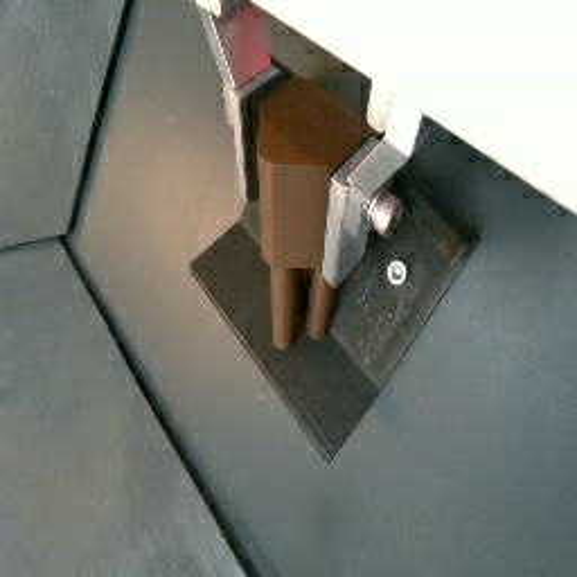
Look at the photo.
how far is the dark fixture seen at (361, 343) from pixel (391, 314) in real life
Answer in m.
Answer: roughly 0.021 m
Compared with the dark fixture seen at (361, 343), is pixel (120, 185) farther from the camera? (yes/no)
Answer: yes
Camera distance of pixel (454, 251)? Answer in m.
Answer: 0.108 m or so.
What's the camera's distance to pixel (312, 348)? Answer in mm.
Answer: Depth: 200 mm.
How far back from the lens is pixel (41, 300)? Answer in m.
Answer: Somewhere near 0.334 m.
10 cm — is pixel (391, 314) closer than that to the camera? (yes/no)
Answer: no
